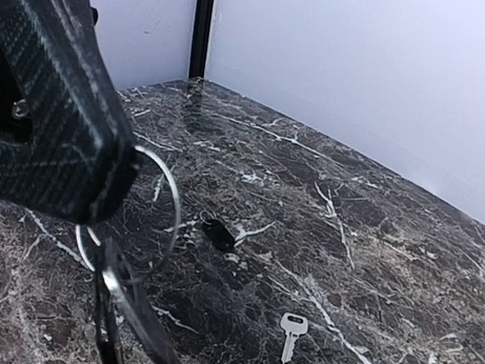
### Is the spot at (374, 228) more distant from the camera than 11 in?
Yes

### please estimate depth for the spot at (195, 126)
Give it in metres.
Its depth is about 0.609 m.

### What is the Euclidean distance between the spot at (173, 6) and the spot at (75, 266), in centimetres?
Roughly 67.5 cm.

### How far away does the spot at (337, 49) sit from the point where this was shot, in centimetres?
It's about 63.6 cm away.

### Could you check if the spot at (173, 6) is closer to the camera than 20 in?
No

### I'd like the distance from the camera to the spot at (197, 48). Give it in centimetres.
The camera is 86.8 cm from the spot at (197, 48).

